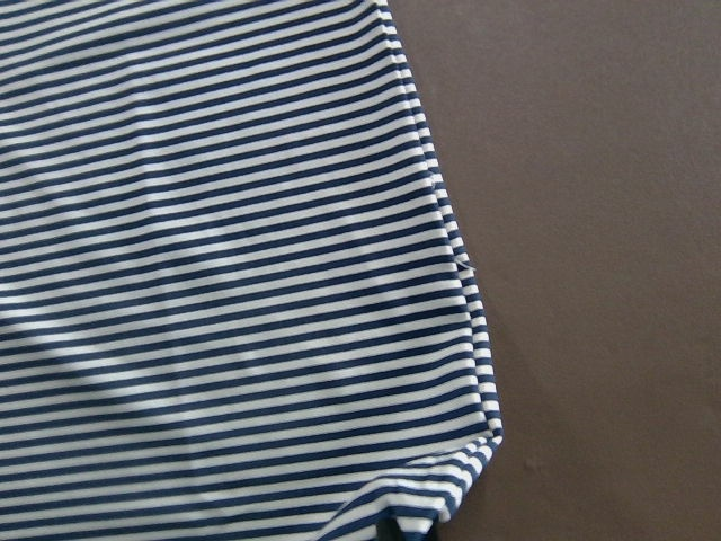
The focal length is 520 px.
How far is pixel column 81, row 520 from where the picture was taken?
About 20.3 cm.
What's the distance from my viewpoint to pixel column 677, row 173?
Roughly 19.1 cm.
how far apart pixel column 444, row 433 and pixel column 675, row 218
About 11.5 cm apart.
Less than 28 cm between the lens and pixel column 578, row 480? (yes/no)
yes
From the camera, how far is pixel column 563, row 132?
Roughly 19.8 cm.
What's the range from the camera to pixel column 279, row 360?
I'd say 20.1 cm.
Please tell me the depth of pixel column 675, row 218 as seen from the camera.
19.0 cm, roughly.
